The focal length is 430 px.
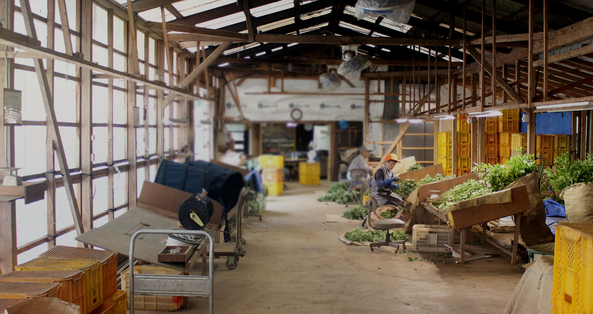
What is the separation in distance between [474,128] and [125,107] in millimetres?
7447

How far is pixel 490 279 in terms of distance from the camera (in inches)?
234

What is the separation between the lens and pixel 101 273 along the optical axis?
12.9 feet

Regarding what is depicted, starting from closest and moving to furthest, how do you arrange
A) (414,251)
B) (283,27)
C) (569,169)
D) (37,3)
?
(37,3)
(569,169)
(414,251)
(283,27)

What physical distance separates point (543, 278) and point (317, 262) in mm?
3532

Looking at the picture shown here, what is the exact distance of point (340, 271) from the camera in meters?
6.39

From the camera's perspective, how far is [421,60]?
1242 centimetres

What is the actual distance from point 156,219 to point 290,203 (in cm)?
717

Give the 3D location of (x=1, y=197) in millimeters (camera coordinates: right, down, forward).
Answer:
(-2550, 352, 3730)

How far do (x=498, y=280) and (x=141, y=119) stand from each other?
6.37m

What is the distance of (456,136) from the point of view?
10812mm

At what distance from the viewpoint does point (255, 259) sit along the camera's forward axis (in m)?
7.02

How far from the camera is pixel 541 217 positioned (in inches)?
259

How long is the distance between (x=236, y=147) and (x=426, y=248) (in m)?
6.26

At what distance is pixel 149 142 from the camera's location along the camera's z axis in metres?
8.45

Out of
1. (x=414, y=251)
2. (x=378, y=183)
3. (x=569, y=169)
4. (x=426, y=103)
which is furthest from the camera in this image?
(x=426, y=103)

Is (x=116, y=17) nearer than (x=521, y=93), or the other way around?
(x=116, y=17)

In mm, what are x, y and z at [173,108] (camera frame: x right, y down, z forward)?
(-2699, -1060, 9445)

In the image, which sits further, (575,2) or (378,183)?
(378,183)

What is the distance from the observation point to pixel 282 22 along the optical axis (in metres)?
9.98

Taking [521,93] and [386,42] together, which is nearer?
[386,42]

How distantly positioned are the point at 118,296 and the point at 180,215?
1009 millimetres

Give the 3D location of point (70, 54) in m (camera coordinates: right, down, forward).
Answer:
(-2.41, -1.09, 4.61)
